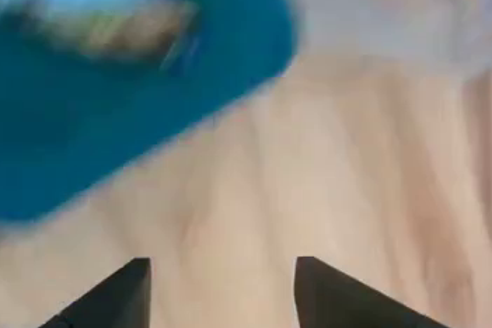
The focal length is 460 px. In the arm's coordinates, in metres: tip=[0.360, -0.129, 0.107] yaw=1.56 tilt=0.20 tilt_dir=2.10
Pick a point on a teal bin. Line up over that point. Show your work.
Teal bin: pixel (194, 97)
Going straight down, the gripper lands at: (162, 175)
Error right in the image ≈ 0.007 m
Error up in the image ≈ 0.038 m
Image right, in the arm's axes = (cos(yaw), sin(yaw)) = (cos(1.56), sin(1.56)) = (0.011, 1.000)
Image up, in the arm's axes = (-sin(yaw), cos(yaw)) = (-1.000, 0.011)
Move = error right × image right + error up × image up = 0.007 × (0.011, 1.000) + 0.038 × (-1.000, 0.011) = (-0.038, 0.007) m
New position = tip + move = (0.360, -0.129) + (-0.038, 0.007) = (0.322, -0.122) m
Distance to move = √((-0.038)² + 0.007²) = 0.039 m
Lined up before the move (within 0.02 m)? 0.039 ≥ 0.02, so no
